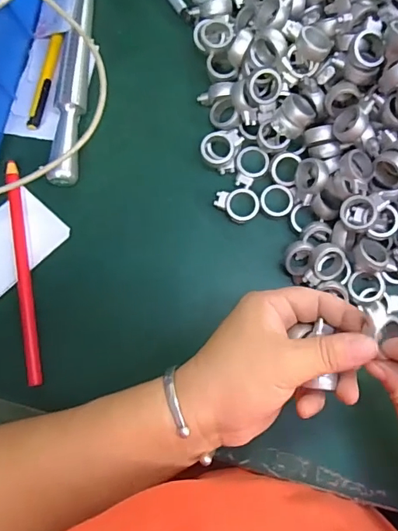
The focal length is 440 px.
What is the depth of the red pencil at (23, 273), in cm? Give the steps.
Edge pixels: (10, 160), (35, 387)
Real size parallel to the image plane ≈ 17.0 cm
Size in pixels = √((35 − 10)² + (387 − 160)²) = 228 px
Depth = focal length × real size ÷ size in pixels = 440 × 17.0 ÷ 228 = 32.8 cm
